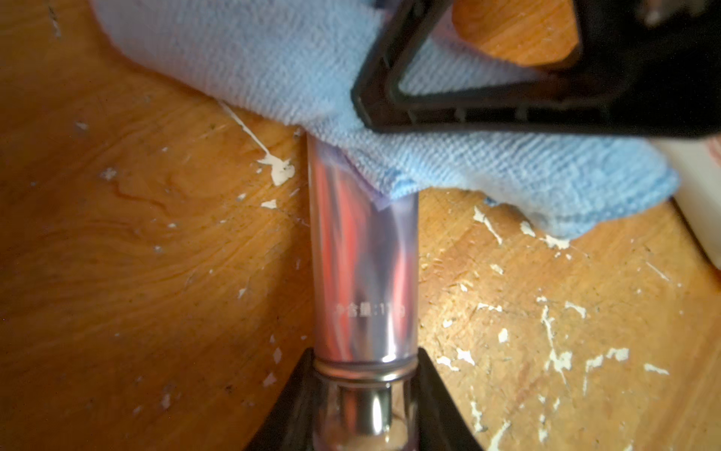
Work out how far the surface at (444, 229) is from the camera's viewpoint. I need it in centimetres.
I'd estimate 11.7 centimetres.
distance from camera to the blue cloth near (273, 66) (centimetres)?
I'd say 7.8 centimetres.
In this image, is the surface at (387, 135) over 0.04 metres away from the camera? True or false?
True.
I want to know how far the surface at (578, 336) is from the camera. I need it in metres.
The depth is 0.129 metres.
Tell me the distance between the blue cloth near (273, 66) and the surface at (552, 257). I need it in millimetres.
Around 150 millimetres.
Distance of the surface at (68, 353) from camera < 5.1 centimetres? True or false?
False.
